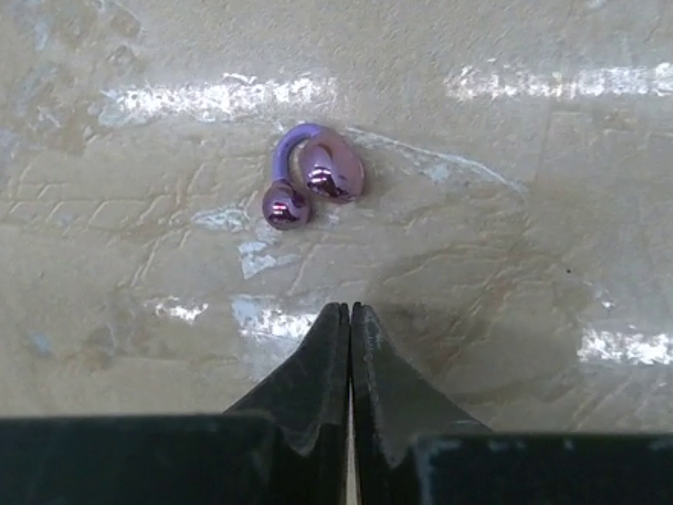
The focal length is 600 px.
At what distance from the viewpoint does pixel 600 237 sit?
0.14 meters

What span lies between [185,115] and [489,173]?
8.7 centimetres

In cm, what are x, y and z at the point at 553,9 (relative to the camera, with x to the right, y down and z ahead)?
(5.1, -5.8, 13.9)

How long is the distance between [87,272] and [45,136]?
0.04 m

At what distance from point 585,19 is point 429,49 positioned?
0.122 feet

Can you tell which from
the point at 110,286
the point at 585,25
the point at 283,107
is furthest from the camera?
the point at 110,286

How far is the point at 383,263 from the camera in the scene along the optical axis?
16.0 centimetres

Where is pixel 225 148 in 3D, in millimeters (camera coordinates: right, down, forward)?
(-31, -29, 170)

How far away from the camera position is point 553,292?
0.15 metres

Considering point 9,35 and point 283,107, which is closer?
point 283,107

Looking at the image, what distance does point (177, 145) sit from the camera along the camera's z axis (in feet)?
0.57

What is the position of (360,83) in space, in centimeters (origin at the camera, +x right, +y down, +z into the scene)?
(0.6, -4.4, 15.6)

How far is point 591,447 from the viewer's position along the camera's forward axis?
0.108ft

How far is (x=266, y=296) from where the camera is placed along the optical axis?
0.563ft

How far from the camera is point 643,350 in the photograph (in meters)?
0.14

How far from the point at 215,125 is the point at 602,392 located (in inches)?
4.90

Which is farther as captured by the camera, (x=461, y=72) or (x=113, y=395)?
(x=113, y=395)

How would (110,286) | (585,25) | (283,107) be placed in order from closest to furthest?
(585,25)
(283,107)
(110,286)

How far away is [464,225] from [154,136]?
93mm

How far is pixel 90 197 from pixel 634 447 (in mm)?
181

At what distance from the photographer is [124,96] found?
0.584ft

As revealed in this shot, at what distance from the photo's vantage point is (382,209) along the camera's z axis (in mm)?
158

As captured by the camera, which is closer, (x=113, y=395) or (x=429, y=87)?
(x=429, y=87)
